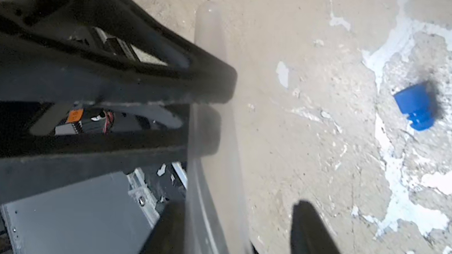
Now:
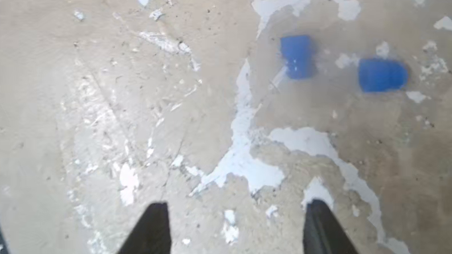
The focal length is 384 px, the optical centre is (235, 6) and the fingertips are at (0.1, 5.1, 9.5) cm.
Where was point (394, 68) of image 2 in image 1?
out of view
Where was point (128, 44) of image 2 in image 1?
[287, 121]
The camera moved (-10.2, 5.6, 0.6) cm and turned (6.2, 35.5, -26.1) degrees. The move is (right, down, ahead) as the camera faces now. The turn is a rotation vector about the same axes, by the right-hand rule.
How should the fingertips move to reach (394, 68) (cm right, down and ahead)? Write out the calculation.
In image 1: out of view, so can't triangulate
Estimated depth ≈ 19.2 cm
Right of the camera ≈ 8.0 cm
Down from the camera ≈ 2.9 cm
Offset = (right, down, depth) - fingertips = (8.0, 2.9, 19.2) - (0.1, 5.1, 9.5) = (7.9, -2.2, 9.7) cm
Between the fingers? no
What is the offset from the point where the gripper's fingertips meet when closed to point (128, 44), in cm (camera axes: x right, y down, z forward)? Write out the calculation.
In image 1: (287, 121)
Lens distortion: small
Without the rotation = (287, 121) rotated by (-6.2, -35.5, 26.1) degrees = (-47, 143)
Parallax in x = -47 - 128 = -175 px
Pixels from centre = -47 - 235 = -282 px
Depth = (focal length · move right - pixels from centre · move ahead) / parallax = (384 · (-10.2) - (-282) · 0.6) / (-175) = (-3916.8 - (-169.2)) / (-175) = -3747.6 / (-175) = 21.4 cm
Right of the camera = (x - centre x) · depth / focal length = (128 - 235) · 21.4 / 384 = -6.0 cm
Down from the camera = (y - centre y) · depth / focal length = (44 - 6) · 21.4 / 384 = 2.1 cm
Offset = (right, down, depth) - fingertips = (-6.0, 2.1, 21.4) - (0.1, 5.1, 9.5) = (-6.1, -3.0, 11.9) cm
Between the fingers? no
